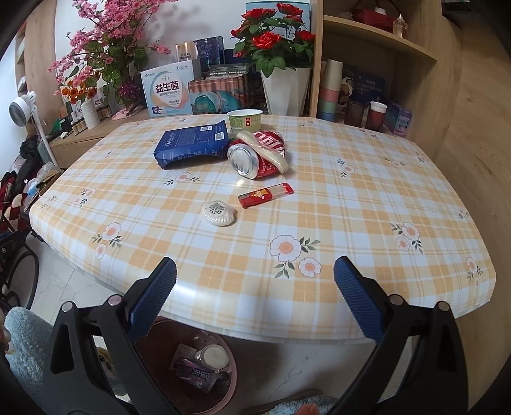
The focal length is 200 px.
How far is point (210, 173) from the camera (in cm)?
35.3
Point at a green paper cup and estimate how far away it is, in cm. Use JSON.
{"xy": [247, 120], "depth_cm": 41.9}
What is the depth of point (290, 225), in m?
0.26
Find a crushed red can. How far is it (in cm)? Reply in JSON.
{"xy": [249, 164], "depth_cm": 31.0}
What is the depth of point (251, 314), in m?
0.18
